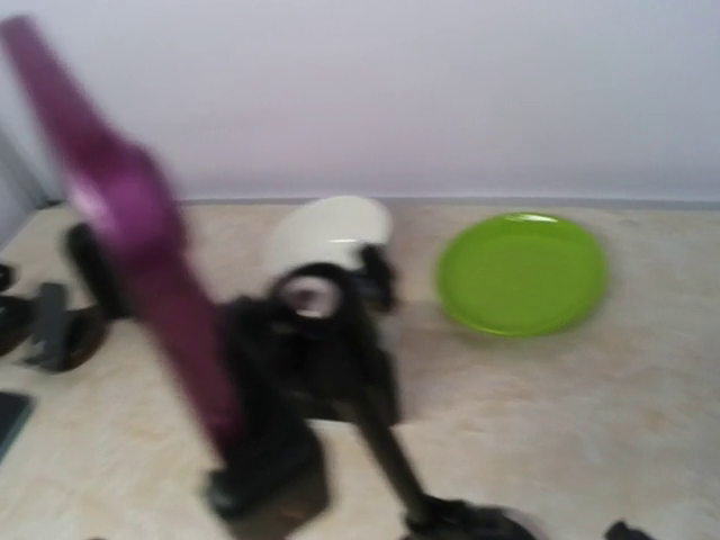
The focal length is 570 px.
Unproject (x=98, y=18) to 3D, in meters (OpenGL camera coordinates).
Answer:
(-0.307, 0.302, -0.622)

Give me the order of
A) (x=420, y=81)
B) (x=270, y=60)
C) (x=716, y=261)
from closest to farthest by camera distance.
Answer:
(x=716, y=261), (x=420, y=81), (x=270, y=60)

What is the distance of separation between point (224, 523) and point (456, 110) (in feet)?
1.728

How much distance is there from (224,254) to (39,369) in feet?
0.827

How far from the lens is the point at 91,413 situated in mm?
531

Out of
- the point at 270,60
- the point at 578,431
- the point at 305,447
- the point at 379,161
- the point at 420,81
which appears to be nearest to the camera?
the point at 305,447

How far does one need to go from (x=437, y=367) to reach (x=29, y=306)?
12.36 inches

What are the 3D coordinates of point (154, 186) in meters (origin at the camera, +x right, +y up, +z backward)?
(-0.022, 0.009, -0.062)

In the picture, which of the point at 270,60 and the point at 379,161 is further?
the point at 379,161

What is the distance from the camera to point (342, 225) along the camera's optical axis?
0.561 m

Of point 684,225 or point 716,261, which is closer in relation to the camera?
point 716,261

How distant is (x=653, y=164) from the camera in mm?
526

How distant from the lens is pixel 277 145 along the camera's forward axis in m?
0.682

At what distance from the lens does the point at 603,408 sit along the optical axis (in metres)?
0.394

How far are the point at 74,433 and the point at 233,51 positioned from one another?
0.432 metres

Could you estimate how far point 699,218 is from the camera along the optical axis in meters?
0.497

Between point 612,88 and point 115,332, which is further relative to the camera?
point 115,332

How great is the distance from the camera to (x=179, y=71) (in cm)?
64.5

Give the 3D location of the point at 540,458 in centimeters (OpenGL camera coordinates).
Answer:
(13.1, -13.2, -38.2)

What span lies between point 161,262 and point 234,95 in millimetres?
626

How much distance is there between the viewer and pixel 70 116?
0.063 metres

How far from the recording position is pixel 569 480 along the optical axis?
36.4cm

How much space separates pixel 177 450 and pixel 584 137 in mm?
479
